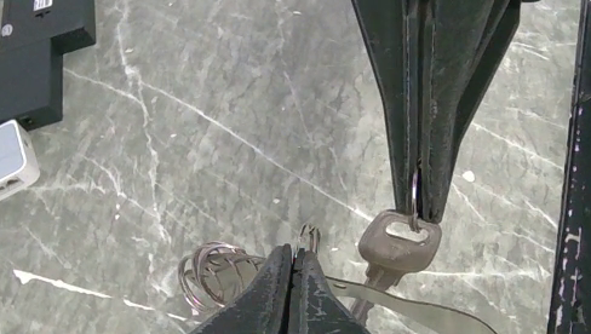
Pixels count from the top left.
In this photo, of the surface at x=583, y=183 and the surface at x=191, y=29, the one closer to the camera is the surface at x=583, y=183.
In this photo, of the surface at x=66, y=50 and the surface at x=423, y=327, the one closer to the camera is the surface at x=423, y=327.
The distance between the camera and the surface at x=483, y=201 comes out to 16.1 inches.
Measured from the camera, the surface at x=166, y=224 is 17.9 inches away.
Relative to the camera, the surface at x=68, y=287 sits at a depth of 17.3 inches.
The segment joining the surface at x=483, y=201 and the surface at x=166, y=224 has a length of 10.5 inches.
